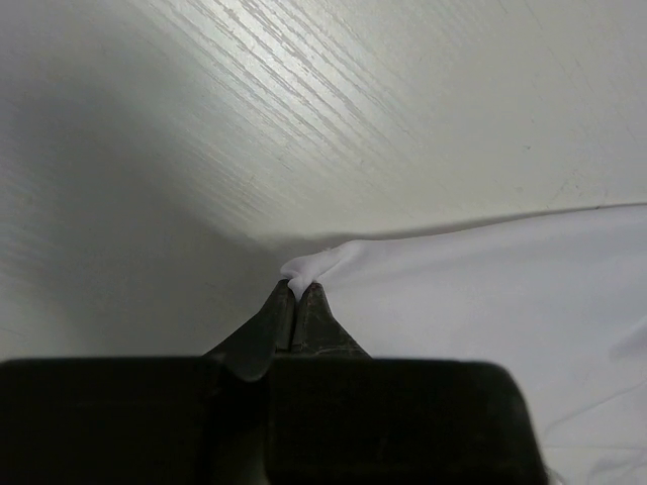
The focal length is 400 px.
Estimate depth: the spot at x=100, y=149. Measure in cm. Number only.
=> 12.3
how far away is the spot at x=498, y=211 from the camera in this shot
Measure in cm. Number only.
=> 18.6
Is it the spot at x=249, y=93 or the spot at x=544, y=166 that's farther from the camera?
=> spot at x=544, y=166
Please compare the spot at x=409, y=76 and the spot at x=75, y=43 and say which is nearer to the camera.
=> spot at x=75, y=43
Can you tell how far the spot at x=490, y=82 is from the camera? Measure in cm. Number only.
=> 15.6
